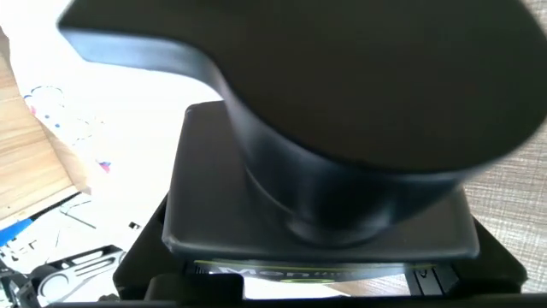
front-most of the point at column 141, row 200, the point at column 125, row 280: point at column 125, row 280
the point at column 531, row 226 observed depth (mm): 178
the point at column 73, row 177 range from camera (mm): 612
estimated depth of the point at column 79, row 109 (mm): 336
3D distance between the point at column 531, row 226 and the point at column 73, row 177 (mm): 747
